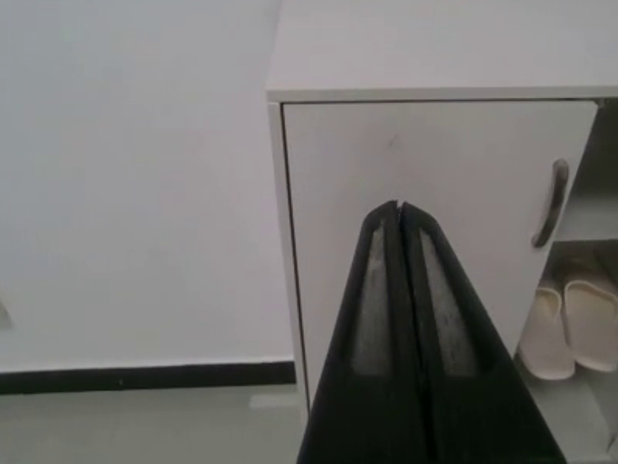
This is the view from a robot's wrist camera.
The camera sees the closed door @ (481, 189) at a depth of 15.8 inches.
The segment joining the closed door @ (481, 189) and the white slippers @ (576, 326) has a length of 14.6 inches.
From the viewpoint of this photo, the surface at (196, 200) is 28.8 inches away.
The distance from the camera to the surface at (187, 84) is 24.9 inches.
From the lens, the white slippers @ (576, 326) is about 25.7 inches away.
Seen from the camera, the surface at (181, 240) lies at a depth of 30.7 inches.
From the lens, the surface at (11, 97) is about 25.5 inches away.
The front-to-back separation from the surface at (517, 125) back to the surface at (140, 399) is 24.3 inches.
